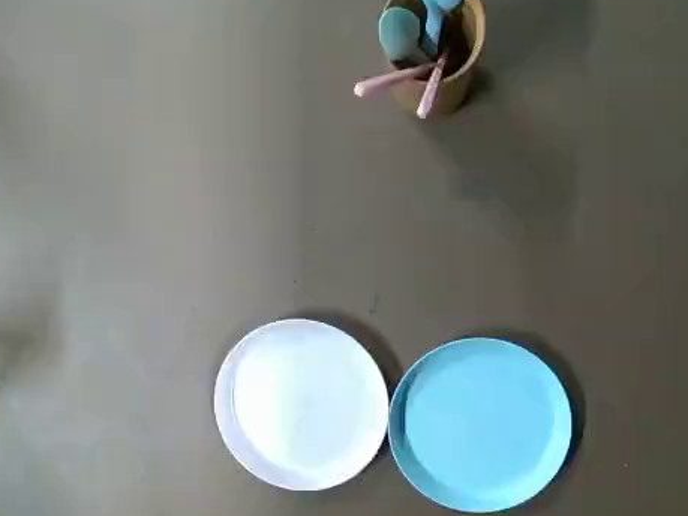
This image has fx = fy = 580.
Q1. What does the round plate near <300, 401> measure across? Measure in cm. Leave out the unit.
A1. 18.2

